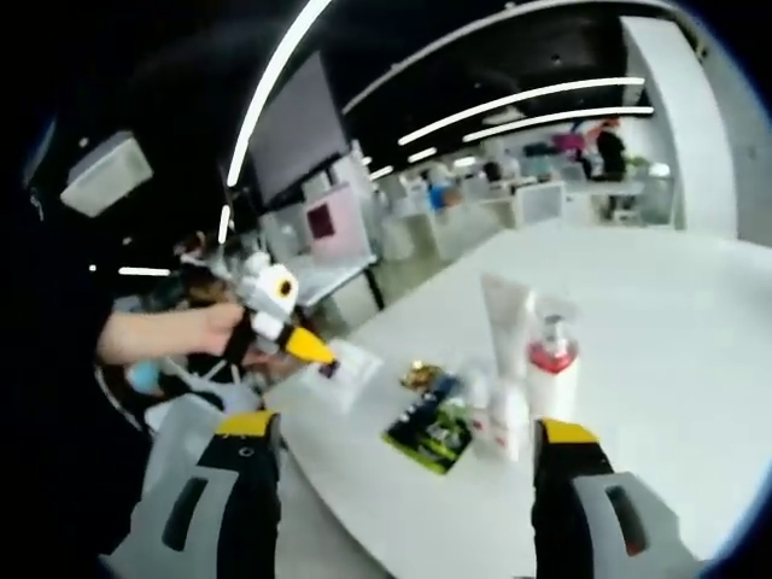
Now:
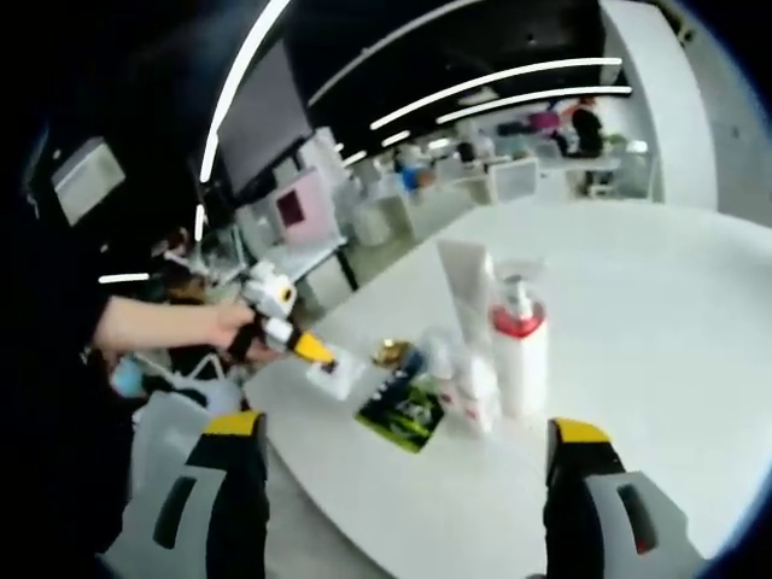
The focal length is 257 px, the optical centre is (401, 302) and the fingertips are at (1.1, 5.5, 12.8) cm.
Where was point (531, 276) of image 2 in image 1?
[569, 316]
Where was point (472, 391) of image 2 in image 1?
[504, 421]
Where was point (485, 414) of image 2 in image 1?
[515, 443]
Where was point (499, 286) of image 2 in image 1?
[540, 325]
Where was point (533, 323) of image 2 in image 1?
[567, 360]
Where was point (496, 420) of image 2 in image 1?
[524, 448]
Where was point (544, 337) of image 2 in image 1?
[576, 371]
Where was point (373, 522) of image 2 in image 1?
[394, 538]
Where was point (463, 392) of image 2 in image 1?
[495, 421]
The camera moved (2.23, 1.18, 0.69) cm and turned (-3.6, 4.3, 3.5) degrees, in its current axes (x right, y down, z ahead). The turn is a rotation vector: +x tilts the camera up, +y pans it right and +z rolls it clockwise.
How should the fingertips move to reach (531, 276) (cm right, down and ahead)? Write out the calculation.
Same point in image 1: (569, 316)
Lens distortion: too large to triangulate
Depth ≈ 17.1 cm
Right of the camera ≈ 9.6 cm
Down from the camera ≈ -1.9 cm
Offset = (right, down, depth) - fingertips = (9.6, -1.9, 17.1) - (1.1, 5.5, 12.8) = (8.5, -7.4, 4.3) cm
Between the fingers? no
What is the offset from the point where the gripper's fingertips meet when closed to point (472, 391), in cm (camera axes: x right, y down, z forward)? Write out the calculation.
Same point in image 1: (504, 421)
Lens distortion: too large to triangulate
Depth ≈ 19.5 cm
Right of the camera ≈ 5.8 cm
Down from the camera ≈ 7.2 cm
Offset = (right, down, depth) - fingertips = (5.8, 7.2, 19.5) - (1.1, 5.5, 12.8) = (4.7, 1.7, 6.7) cm
Between the fingers? no
